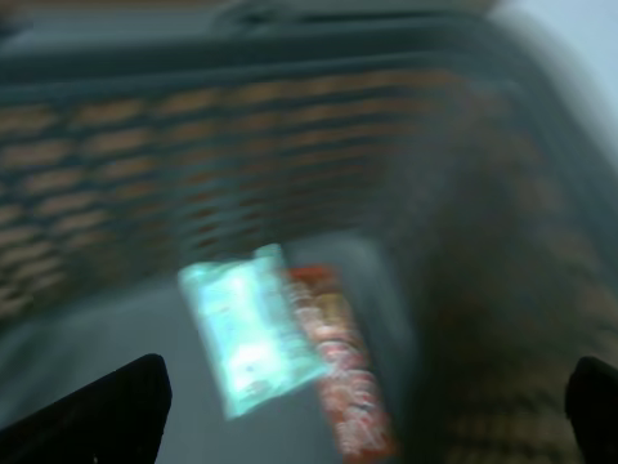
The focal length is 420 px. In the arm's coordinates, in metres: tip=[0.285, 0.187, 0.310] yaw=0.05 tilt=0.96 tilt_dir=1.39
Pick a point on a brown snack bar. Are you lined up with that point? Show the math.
Brown snack bar: at (350, 392)
Spot straight below the gripper: (252, 426)
Offset right in the picture ≈ 0.083 m
Offset up in the picture ≈ 0.030 m
Picture right, in the arm's axes = (cos(yaw), sin(yaw)) = (cos(0.05), sin(0.05)) = (0.999, 0.050)
Picture up, in the arm's axes = (-sin(yaw), cos(yaw)) = (-0.050, 0.999)
Move = offset right · picture right + offset up · picture up = 0.083 · (0.999, 0.050) + 0.030 · (-0.050, 0.999) = (0.081, 0.034) m
Target = tip + move = (0.285, 0.187) + (0.081, 0.034) = (0.366, 0.221) m
Distance to move = √(0.081² + 0.034²) = 0.088 m
Lined up (within 0.02 m)? 0.088 ≥ 0.02, so no
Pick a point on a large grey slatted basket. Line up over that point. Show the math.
Large grey slatted basket: at (367, 141)
Spot straight below the gripper: (252, 426)
Offset right in the picture ≈ 0.051 m
Offset up in the picture ≈ 0.197 m
Picture right, in the arm's axes = (cos(yaw), sin(yaw)) = (cos(0.05), sin(0.05)) = (0.999, 0.050)
Picture up, in the arm's axes = (-sin(yaw), cos(yaw)) = (-0.050, 0.999)
Move = offset right · picture right + offset up · picture up = 0.051 · (0.999, 0.050) + 0.197 · (-0.050, 0.999) = (0.041, 0.199) m
Target = tip + move = (0.285, 0.187) + (0.041, 0.199) = (0.326, 0.386) m
Distance to move = √(0.041² + 0.199²) = 0.203 m
Lined up already (within 0.02 m)? 0.203 ≥ 0.02, so no
